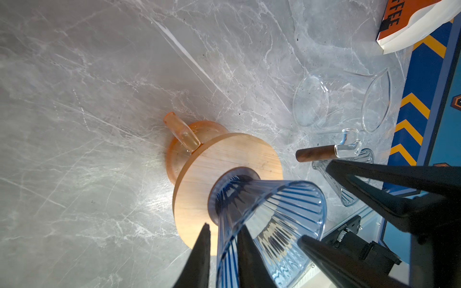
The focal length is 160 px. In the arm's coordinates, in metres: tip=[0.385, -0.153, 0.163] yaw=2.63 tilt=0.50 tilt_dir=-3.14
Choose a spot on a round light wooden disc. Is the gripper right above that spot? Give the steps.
Round light wooden disc: at (234, 150)
Going straight down, the gripper lands at: (223, 234)
Gap right in the picture ≈ 0.035 m
Gap up in the picture ≈ 0.030 m
Picture right, in the arm's axes = (cos(yaw), sin(yaw)) = (cos(2.63), sin(2.63)) = (-0.872, 0.490)
Picture up, in the arm's axes = (-sin(yaw), cos(yaw)) = (-0.490, -0.872)
Move = gap right × picture right + gap up × picture up = 0.035 × (-0.872, 0.490) + 0.030 × (-0.490, -0.872) = (-0.045, -0.009) m
New position = tip + move = (0.385, -0.153) + (-0.045, -0.009) = (0.340, -0.162) m
Distance to move = √((-0.045)² + (-0.009)²) = 0.046 m
Lined up (within 0.02 m)? 0.046 ≥ 0.02, so no
